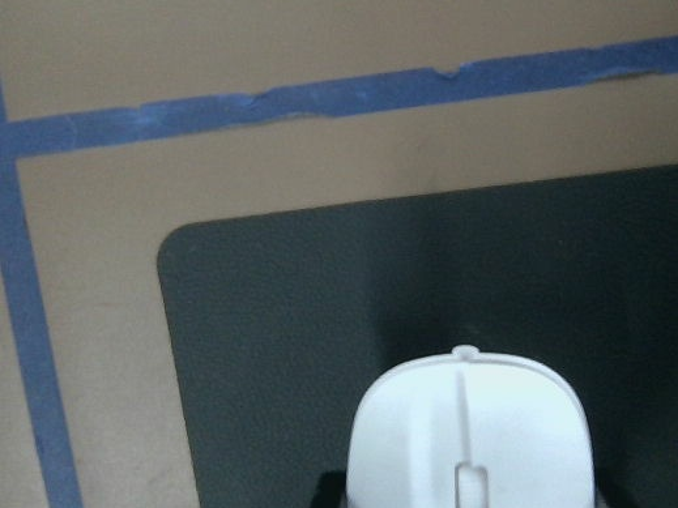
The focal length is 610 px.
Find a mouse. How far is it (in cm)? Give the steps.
Pixel: (465, 478)
Edges: (348, 470), (592, 470)
Size in the image = 592 - 348 = 244 px
Physical size ≈ 5.5 cm
Distance = focal length * physical size / size in the image = 610 * 5.5 / 244 = 13.8 cm
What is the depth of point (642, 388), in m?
0.178
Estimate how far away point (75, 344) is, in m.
0.176
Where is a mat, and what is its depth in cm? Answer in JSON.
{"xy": [260, 308], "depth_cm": 17.5}
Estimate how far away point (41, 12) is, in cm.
16.6
